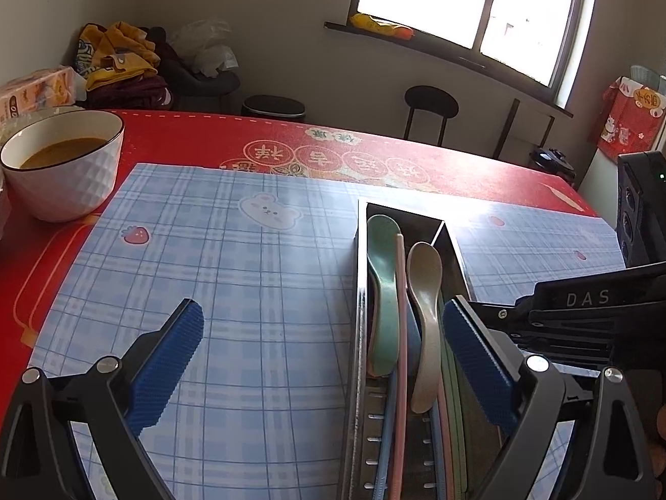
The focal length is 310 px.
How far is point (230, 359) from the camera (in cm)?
17.8
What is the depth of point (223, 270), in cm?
24.0
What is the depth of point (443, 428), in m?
0.154
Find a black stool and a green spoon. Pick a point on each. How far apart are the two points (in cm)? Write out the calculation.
Black stool: pixel (265, 106), depth ≈ 104.1 cm
Green spoon: pixel (383, 347), depth ≈ 18.3 cm
Gap in the image plane ≈ 51.0 cm
Depth gap = 104.1 - 18.3 = 85.8 cm
Straight-line distance = √(gap in the image plane² + depth gap²) = √(51.0² + 85.8²) = 99.8 cm
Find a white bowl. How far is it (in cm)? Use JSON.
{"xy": [59, 193], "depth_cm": 20.3}
